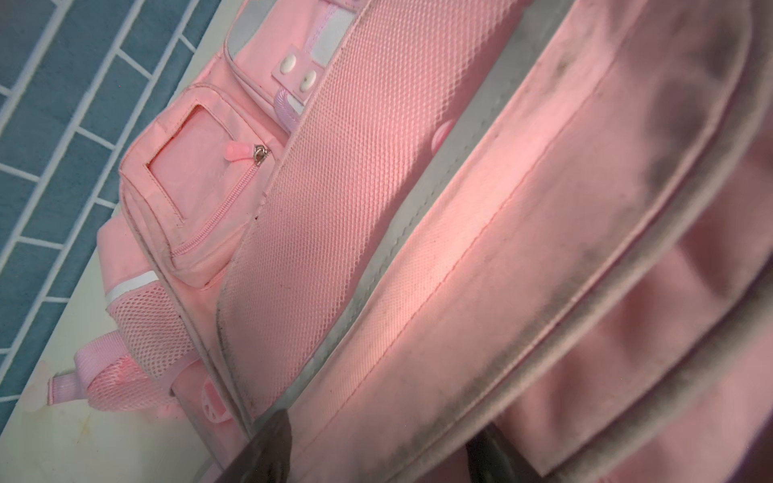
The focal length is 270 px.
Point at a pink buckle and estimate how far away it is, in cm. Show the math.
Position in the image: (302, 77)
Endpoints: (287, 89), (310, 57)
Span in the image = √((310 − 287)² + (89 − 57)²) = 39 px
Actual span ≈ 2.4 cm
Distance = focal length × actual span ÷ span in the image = 270 × 2.4 ÷ 39 = 16.6 cm
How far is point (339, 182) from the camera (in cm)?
12.2
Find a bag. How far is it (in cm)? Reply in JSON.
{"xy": [441, 228], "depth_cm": 9.3}
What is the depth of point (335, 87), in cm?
12.8
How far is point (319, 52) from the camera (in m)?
0.169
